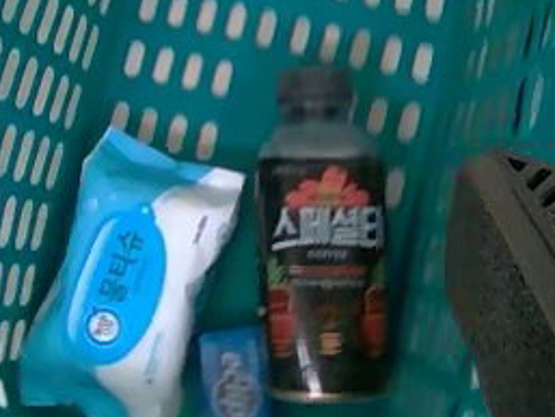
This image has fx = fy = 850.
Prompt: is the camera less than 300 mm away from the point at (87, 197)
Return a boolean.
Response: False

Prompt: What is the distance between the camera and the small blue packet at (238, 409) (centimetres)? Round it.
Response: Somewhere near 46 cm.

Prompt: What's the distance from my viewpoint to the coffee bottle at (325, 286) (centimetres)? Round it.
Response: The coffee bottle at (325, 286) sits about 41 cm away.

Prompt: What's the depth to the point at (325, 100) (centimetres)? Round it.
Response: Roughly 43 cm from the viewpoint.

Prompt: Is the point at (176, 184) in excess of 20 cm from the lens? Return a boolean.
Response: True

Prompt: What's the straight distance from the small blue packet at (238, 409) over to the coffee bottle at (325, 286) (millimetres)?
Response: Just about 91 mm.

